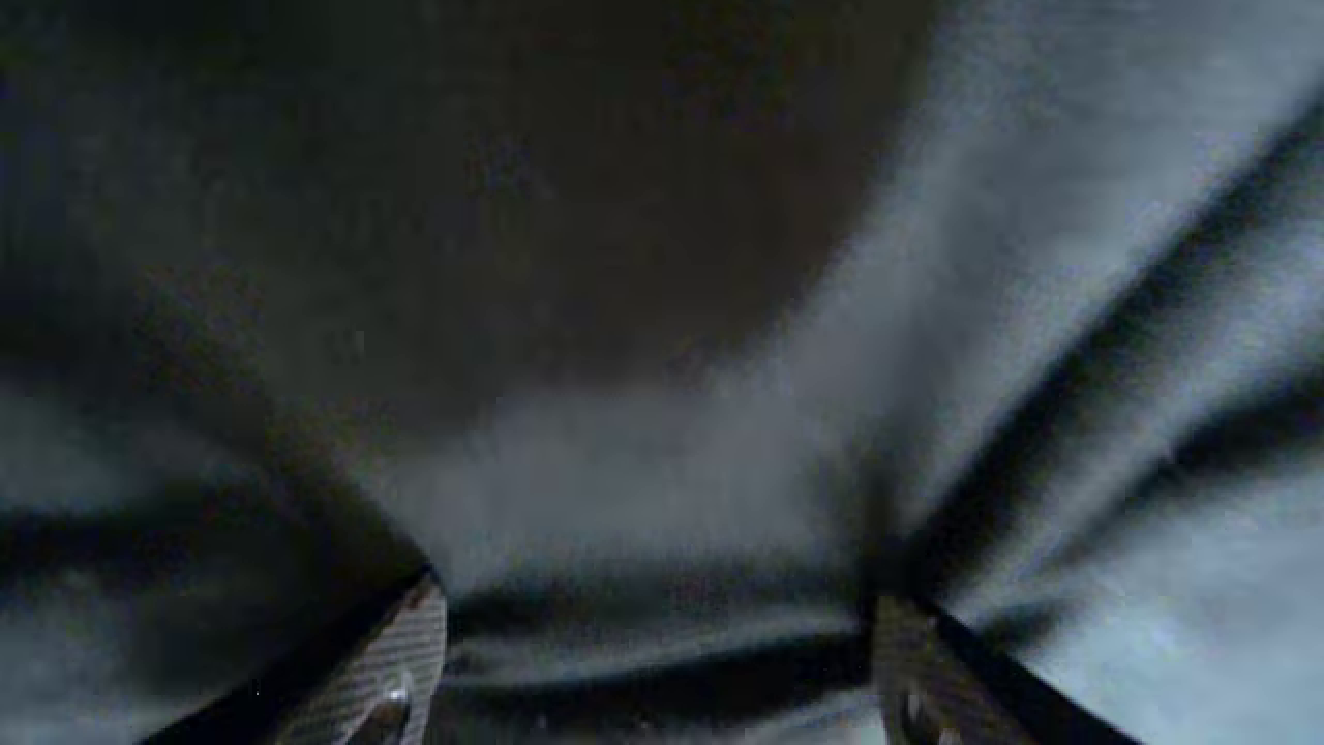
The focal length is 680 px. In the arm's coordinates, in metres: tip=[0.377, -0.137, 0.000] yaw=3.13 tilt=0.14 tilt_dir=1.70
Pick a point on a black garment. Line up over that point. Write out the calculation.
Black garment: at (981, 412)
Going straight down, the gripper lands at: (657, 611)
Gap right in the image ≈ 0.037 m
Gap up in the image ≈ 0.036 m
Image right, in the arm's axes = (cos(yaw), sin(yaw)) = (cos(3.13), sin(3.13)) = (-1.000, 0.012)
Image up, in the arm's axes = (-sin(yaw), cos(yaw)) = (-0.012, -1.000)
Move = gap right × image right + gap up × image up = 0.037 × (-1.000, 0.012) + 0.036 × (-0.012, -1.000) = (-0.037, -0.036) m
New position = tip + move = (0.377, -0.137) + (-0.037, -0.036) = (0.340, -0.173) m
Distance to move = √((-0.037)² + (-0.036)²) = 0.052 m
Lined up already (within 0.02 m)? 0.052 ≥ 0.02, so no
